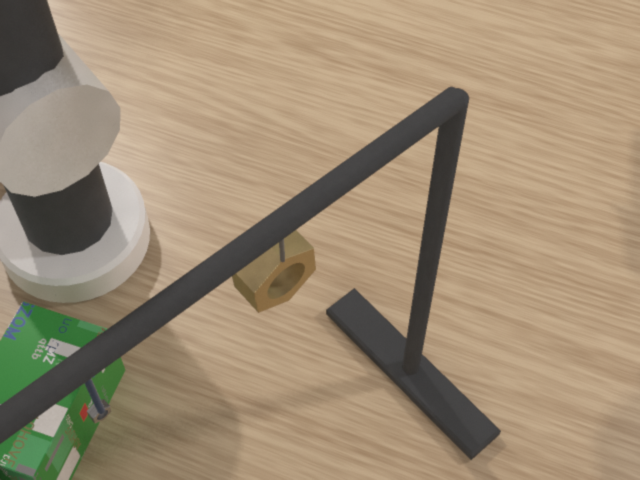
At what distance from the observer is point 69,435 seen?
0.71 meters

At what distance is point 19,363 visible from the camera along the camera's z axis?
0.72m

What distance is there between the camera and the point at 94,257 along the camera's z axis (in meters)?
0.80

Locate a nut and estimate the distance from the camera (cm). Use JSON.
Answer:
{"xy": [269, 267], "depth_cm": 50.3}

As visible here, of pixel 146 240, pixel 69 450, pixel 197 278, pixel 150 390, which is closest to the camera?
pixel 197 278

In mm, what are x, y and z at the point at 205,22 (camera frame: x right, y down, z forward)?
(-110, -209, 985)

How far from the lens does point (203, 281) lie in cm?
45.1

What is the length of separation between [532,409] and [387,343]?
11.9 centimetres

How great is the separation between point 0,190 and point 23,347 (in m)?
0.21

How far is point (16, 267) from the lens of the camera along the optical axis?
0.80 m

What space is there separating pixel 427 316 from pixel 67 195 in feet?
0.90

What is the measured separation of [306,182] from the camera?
0.88 meters

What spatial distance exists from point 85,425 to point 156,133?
0.946ft

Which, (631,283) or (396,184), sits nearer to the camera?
(631,283)

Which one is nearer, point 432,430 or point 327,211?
point 432,430

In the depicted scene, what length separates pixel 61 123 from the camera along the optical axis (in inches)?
26.18

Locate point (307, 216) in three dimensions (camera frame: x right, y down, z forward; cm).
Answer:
(-0.6, -1.1, 47.4)

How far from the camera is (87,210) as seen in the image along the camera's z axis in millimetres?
773
